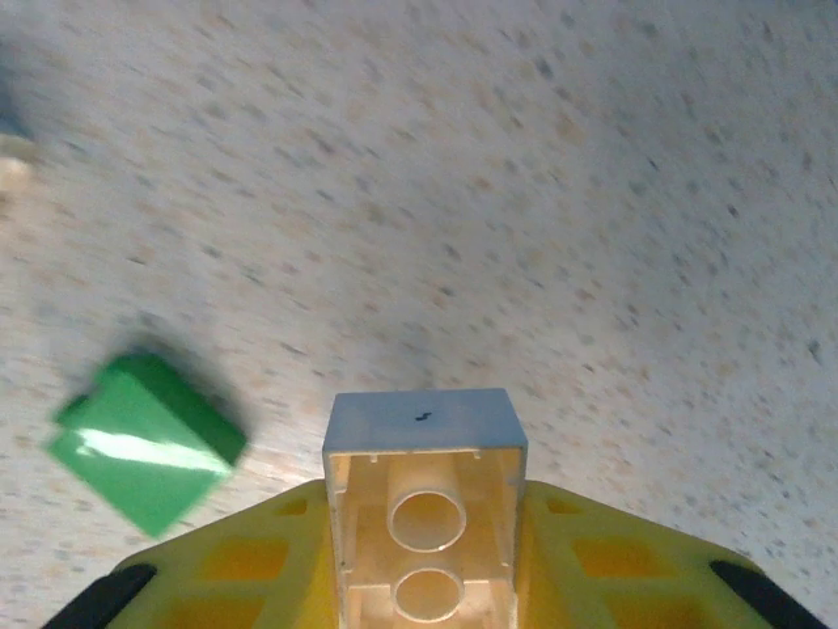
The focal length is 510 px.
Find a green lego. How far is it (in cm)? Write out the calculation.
Position in the image: (148, 438)
Opposite edges: (91, 388), (205, 496)
Size in the image = √((205 − 91)² + (496 − 388)²) = 157 px
Real size ≈ 3.9 cm
Distance from the camera = focal length × real size ÷ size in the image = 510 × 3.9 ÷ 157 = 12.7 cm
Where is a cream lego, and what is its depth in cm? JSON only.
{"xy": [424, 506], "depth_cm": 8.1}
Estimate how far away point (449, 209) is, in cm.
13.6
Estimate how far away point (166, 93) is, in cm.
12.7
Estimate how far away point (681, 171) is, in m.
0.136
